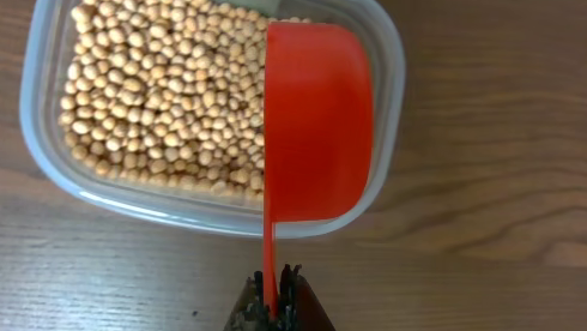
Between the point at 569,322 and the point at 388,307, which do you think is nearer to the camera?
the point at 388,307

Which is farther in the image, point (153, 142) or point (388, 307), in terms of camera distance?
point (388, 307)

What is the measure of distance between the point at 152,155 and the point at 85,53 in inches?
2.05

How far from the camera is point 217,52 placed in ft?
0.626

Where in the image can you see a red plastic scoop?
[316,125]

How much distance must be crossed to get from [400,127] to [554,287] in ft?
0.583

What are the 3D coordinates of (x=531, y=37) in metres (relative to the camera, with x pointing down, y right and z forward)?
(-0.091, 0.169, 0.289)

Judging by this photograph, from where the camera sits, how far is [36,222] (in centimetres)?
21.3

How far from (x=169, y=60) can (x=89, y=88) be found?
3.9 centimetres

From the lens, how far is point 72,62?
6.27 inches

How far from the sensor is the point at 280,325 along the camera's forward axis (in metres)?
0.074

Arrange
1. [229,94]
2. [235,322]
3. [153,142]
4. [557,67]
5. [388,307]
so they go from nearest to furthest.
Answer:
[235,322]
[153,142]
[229,94]
[388,307]
[557,67]

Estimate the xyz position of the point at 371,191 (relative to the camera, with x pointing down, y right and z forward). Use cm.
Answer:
(1.2, 3.7, 18.8)

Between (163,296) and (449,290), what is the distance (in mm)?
198

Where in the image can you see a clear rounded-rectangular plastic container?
(42, 100)

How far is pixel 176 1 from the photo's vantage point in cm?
17.5

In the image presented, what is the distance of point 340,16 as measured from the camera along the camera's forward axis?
7.22 inches

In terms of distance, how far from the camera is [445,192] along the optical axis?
27.8 cm

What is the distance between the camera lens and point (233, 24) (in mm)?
187
